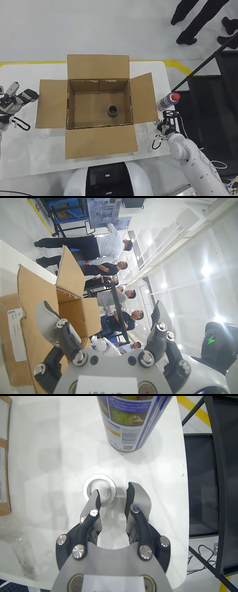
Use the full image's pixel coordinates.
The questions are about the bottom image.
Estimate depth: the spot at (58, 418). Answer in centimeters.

Close to 13.8 cm.

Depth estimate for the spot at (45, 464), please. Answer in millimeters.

I'd say 143 mm.

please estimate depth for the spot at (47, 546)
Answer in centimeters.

Maybe 15.1 cm.

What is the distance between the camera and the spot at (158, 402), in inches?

The spot at (158, 402) sits about 2.1 in away.

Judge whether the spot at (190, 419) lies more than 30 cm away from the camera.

yep

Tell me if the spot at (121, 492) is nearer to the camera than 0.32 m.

yep

